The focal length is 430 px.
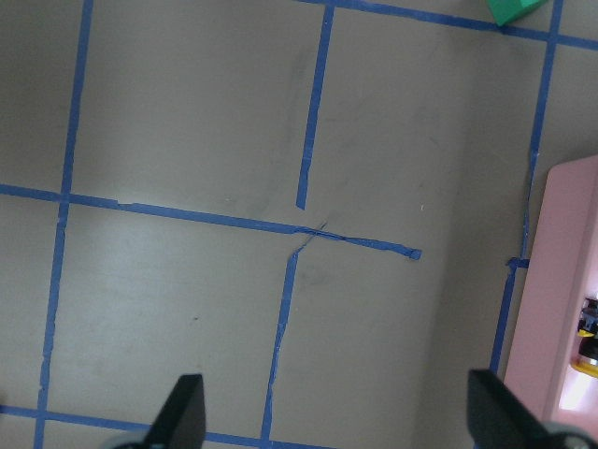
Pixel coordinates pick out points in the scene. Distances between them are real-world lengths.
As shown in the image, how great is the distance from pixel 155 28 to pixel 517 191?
1.345 ft

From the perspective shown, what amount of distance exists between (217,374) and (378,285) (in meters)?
0.197

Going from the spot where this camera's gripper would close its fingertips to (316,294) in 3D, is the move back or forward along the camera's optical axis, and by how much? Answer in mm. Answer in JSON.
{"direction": "forward", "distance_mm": 300}

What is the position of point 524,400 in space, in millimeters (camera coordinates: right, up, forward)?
(220, -171, 423)

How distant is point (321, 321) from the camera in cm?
46.2

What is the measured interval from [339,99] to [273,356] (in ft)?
0.916

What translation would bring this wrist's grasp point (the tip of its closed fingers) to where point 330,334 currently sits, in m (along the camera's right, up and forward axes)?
(0.020, -0.058, 0.303)

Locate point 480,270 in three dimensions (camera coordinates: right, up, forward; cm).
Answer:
(19.3, -4.8, 46.3)

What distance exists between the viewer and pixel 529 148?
1.492 ft

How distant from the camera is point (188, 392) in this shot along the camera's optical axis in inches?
5.18

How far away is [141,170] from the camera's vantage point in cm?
44.7

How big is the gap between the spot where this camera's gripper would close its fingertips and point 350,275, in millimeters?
302

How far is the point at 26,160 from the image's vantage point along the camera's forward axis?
0.444 meters

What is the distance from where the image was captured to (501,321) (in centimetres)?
46.7

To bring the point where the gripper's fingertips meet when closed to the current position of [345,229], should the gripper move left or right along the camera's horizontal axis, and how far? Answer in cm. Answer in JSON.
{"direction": "right", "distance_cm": 3.5}

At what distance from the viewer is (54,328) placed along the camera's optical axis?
1.498ft

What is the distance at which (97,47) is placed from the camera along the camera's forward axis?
1.436ft

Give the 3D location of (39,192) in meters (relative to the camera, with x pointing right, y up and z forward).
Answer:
(-0.269, 0.035, 0.447)

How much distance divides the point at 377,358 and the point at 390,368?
1.8cm

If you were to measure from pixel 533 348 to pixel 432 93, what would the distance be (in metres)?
0.274

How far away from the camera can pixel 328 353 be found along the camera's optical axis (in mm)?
465

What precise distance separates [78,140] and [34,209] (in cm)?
8.5
